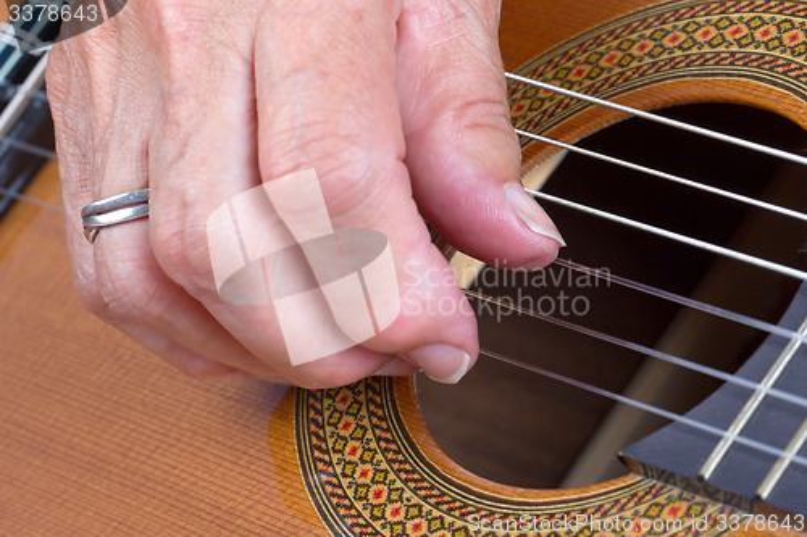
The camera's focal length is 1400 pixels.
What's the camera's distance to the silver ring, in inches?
I'd estimate 15.2 inches.
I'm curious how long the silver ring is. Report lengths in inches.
Probably 0.7 inches.
